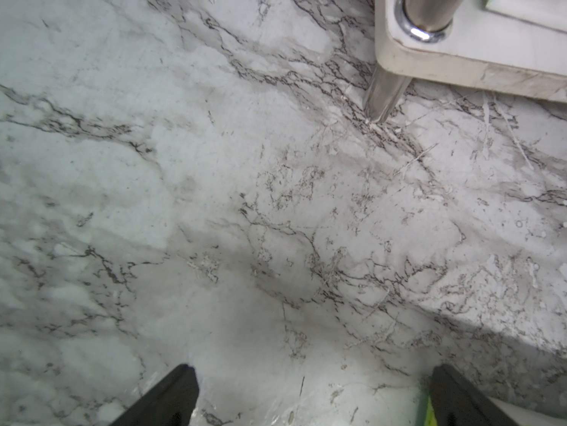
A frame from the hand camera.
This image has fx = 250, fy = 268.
- remaining stroke from the jaw tips to the chrome leg near (388, 84): 0.11 metres
- TCP line-up move for the chrome leg near (388, 84): Right: 0.05 metres; up: 0.09 metres
